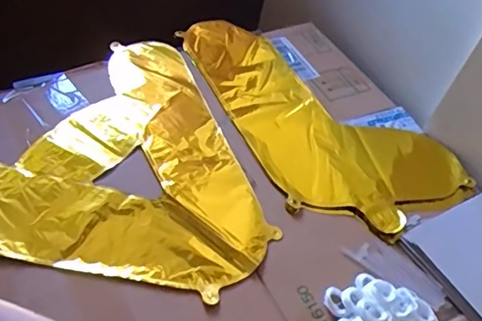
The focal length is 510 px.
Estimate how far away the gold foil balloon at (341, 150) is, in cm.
69.7
